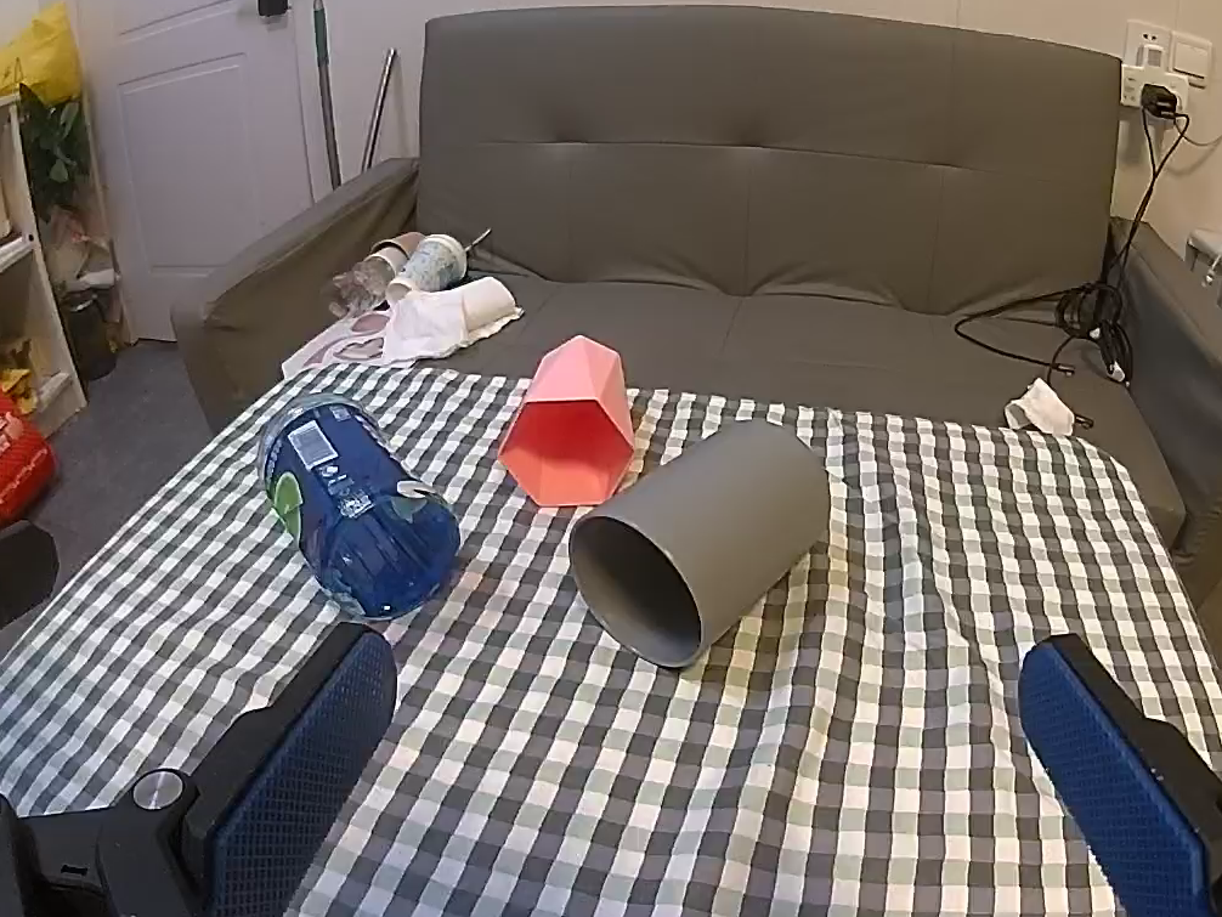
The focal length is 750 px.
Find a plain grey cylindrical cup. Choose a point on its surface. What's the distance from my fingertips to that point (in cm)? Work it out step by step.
Where the fingertips would meet: at (718, 624), depth ≈ 12.9 cm
Plain grey cylindrical cup: at (701, 543), depth ≈ 26.9 cm
Ahead = object depth - fingertip depth = 26.9 - 12.9 = 14.0 cm
Right of the fingertips ≈ -0.5 cm
Down from the fingertips ≈ 0.9 cm
Distance = √(ahead² + right² + down²) = √(14.0² + (-0.5)² + 0.9²) = 14.0 cm
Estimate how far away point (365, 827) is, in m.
0.217
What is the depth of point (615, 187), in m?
1.147
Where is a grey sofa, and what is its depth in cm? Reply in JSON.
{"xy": [762, 185], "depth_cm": 111.2}
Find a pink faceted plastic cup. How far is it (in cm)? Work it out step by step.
Position in the image: (573, 440)
Edges: (541, 507), (614, 351)
Apparent size = √((614 - 541)² + (507 - 351)²) = 172 px
Actual size ≈ 9.5 cm
Distance = focal length · actual size / apparent size = 750 · 9.5 / 172 = 41.4 cm
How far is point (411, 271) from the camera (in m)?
1.050
